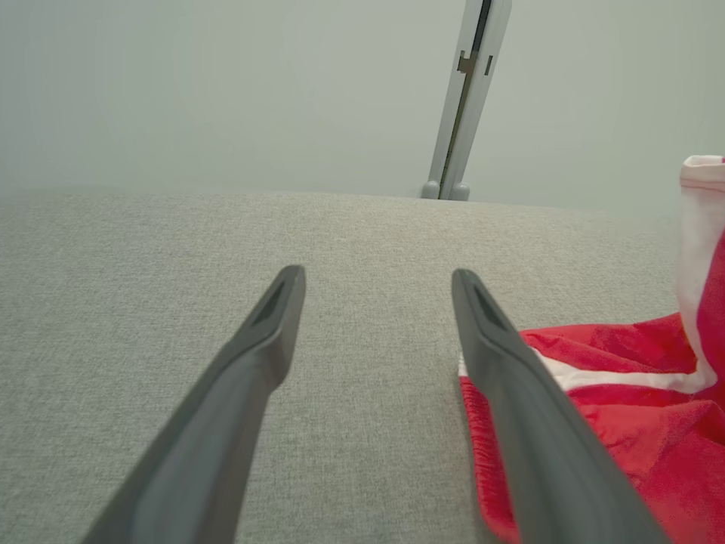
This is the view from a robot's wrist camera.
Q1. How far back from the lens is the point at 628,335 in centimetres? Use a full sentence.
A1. Along the camera's viewing axis, the point at 628,335 is 23.6 cm out.

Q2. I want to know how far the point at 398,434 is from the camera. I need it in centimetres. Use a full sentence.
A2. Relative to the camera, the point at 398,434 sits at a depth of 19.3 cm.

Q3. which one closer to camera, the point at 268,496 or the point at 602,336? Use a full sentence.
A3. Of the point at 268,496 and the point at 602,336, the one in front from the camera's view is the point at 268,496.

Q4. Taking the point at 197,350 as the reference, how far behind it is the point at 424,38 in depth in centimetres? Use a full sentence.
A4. The extra depth of the point at 424,38 over the point at 197,350 is 42.5 cm.

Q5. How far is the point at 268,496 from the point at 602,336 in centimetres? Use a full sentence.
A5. The distance of the point at 268,496 from the point at 602,336 is about 22.1 cm.

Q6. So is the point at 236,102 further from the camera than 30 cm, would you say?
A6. Yes

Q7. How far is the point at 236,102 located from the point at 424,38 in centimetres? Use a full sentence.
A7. Going straight from the point at 236,102 to the point at 424,38 covers 36.4 cm.

